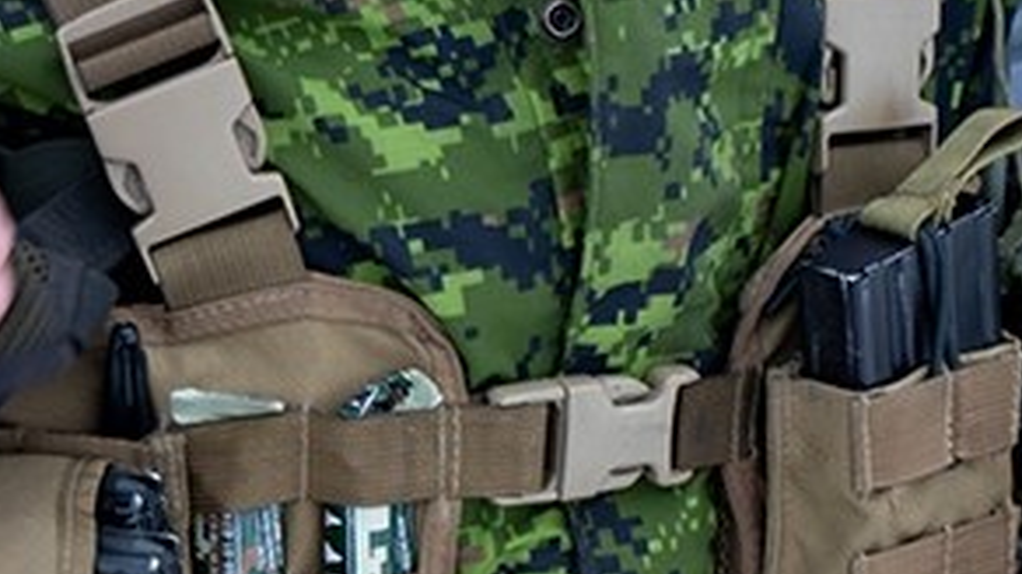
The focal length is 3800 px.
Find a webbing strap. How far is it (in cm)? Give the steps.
Position in the image: (439, 453)
Opposite edges: (194, 474), (754, 425)
Span in the image = sqrt((754 - 194)**2 + (474 - 425)**2) = 562 px
True span ~ 14.4 cm
Depth = focal length * true span / span in the image = 3800 * 14.4 / 562 = 97.4 cm
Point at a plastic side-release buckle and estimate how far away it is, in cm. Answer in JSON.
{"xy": [173, 117], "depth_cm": 93.0}
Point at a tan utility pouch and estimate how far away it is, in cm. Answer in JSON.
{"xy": [873, 572], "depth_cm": 102.7}
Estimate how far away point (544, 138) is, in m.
0.976
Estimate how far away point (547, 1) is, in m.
0.969
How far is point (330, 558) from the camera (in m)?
0.988
